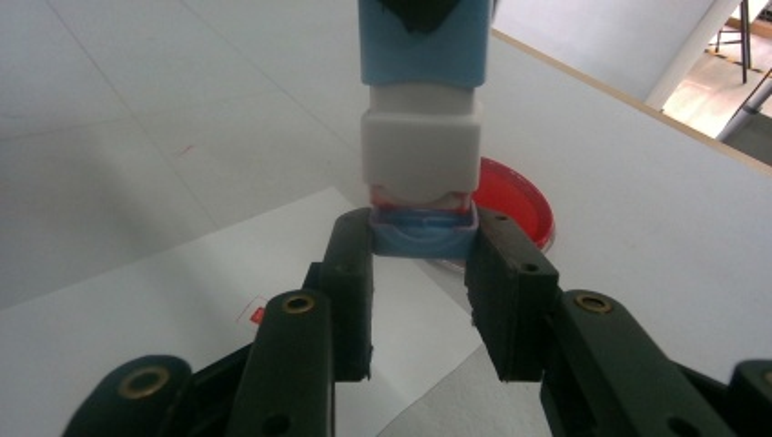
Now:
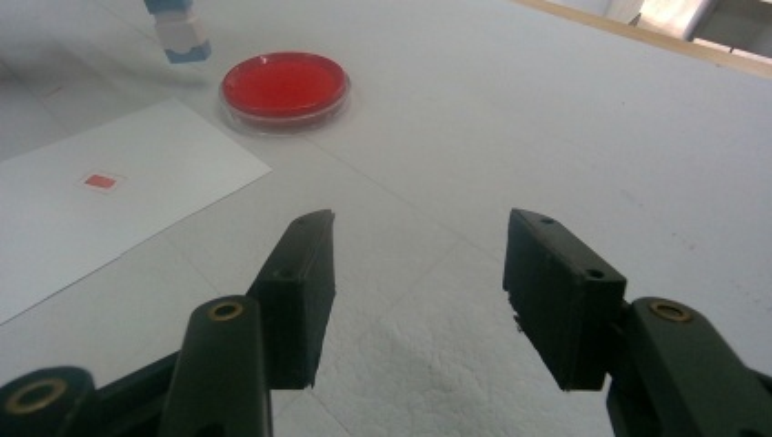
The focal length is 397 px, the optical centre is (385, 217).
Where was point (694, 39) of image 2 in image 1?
[723, 148]
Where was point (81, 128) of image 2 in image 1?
[226, 217]
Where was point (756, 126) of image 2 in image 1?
out of view
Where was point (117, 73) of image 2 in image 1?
[256, 136]
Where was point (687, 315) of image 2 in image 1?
on the gripper
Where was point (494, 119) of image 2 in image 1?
[709, 287]
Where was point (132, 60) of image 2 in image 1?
[269, 120]
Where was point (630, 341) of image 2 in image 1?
on the gripper
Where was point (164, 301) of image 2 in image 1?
out of view
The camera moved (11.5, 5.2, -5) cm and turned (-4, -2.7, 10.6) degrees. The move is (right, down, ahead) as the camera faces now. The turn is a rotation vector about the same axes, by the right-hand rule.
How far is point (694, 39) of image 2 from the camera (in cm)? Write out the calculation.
Same point in image 1: (723, 148)
Lens distortion: small
Corrected for the turn = (723, 148) rotated by (4, 2.7, -10.6) degrees = (742, 48)
Shift in x = 742 - 694 = 48 px
Pixels from centre = 742 - 385 = 357 px
Depth = (focal length * move right - pixels from centre * move ahead) / shift = (397 * 11.5 - 357 * (-5)) / 48 = (4565.5 - (-1785)) / 48 = 6350.5 / 48 = 132.3 cm
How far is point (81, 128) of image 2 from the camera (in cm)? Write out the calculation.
Same point in image 1: (226, 217)
Lens distortion: small
Corrected for the turn = (226, 217) rotated by (4, 2.7, -10.6) degrees = (247, 217)
Shift in x = 247 - 81 = 166 px
Pixels from centre = 247 - 385 = -138 px
Depth = (focal length * move right - pixels from centre * move ahead) / shift = (397 * 11.5 - (-138) * (-5)) / 166 = (4565.5 - 690) / 166 = 3875.5 / 166 = 23.3 cm
